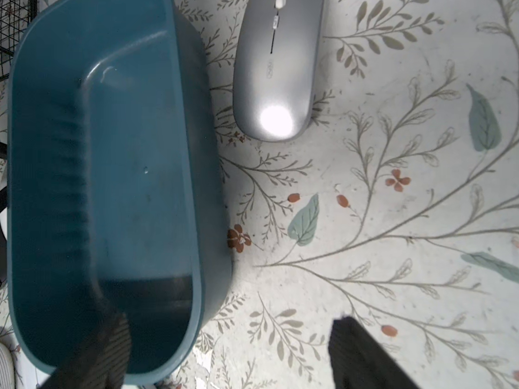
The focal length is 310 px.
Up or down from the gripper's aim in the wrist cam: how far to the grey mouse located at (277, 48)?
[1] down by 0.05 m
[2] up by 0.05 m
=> [2] up by 0.05 m
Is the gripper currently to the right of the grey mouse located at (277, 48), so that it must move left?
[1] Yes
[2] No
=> [2] No
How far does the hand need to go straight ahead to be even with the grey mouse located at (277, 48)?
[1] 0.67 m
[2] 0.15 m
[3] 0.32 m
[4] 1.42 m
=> [2] 0.15 m
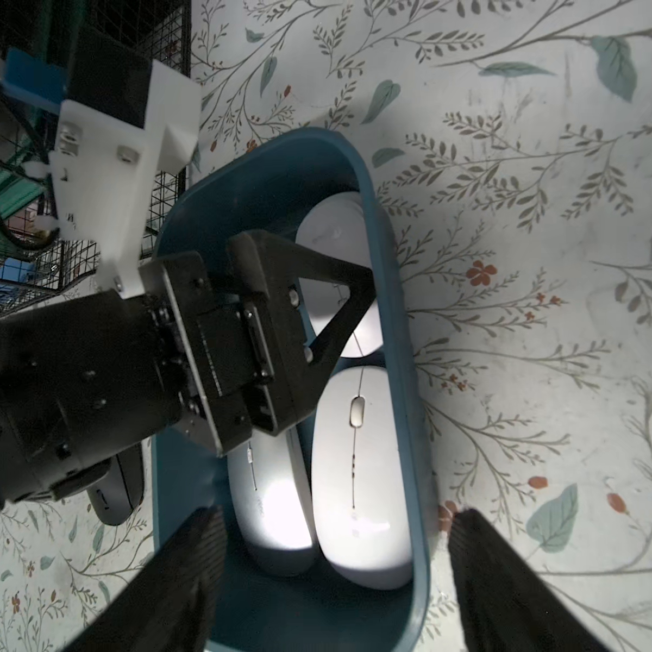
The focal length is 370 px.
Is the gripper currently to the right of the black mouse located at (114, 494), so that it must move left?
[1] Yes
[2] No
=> [1] Yes
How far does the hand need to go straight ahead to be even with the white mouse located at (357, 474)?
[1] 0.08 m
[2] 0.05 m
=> [1] 0.08 m
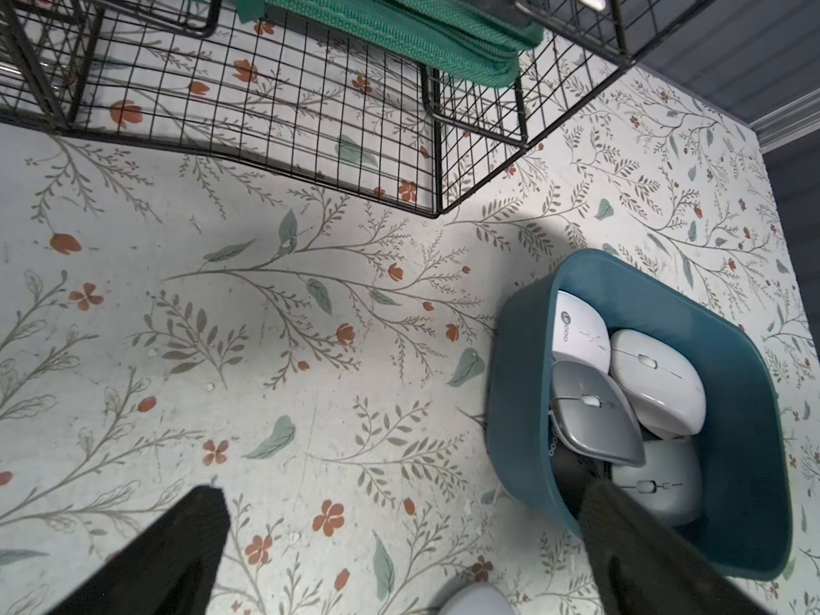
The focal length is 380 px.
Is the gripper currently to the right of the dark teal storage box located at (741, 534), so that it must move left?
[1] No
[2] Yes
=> [1] No
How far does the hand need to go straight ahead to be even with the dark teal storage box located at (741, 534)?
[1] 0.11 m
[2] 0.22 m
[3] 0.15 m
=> [1] 0.11 m
